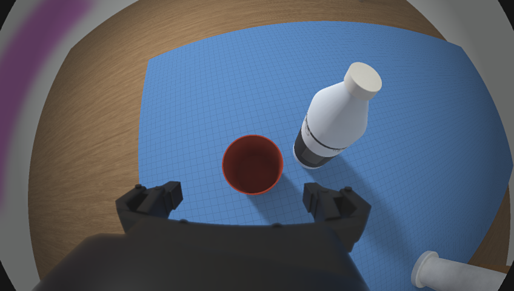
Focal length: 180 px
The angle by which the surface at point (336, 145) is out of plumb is 0°.
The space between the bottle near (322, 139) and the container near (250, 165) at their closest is 3 centimeters.
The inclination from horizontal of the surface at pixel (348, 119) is 63°.
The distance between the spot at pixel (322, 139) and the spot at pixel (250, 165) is 15 centimeters.
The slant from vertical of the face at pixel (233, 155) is 2°.
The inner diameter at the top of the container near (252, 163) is 7 centimeters.
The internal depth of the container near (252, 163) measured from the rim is 9 centimeters.
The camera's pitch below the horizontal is 71°.
